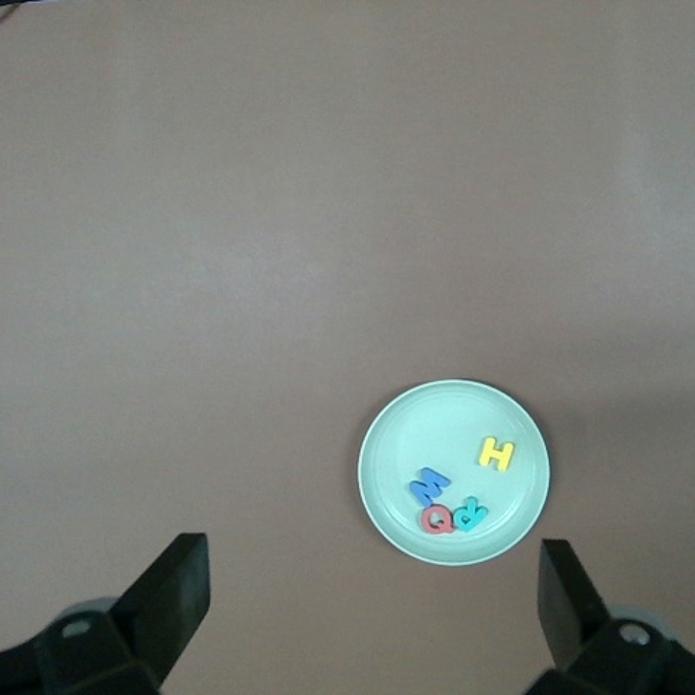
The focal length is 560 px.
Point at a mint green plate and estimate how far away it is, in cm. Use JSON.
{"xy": [437, 426], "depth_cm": 60.6}
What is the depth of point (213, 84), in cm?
58.3
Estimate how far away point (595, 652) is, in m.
0.100
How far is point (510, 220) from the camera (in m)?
0.591
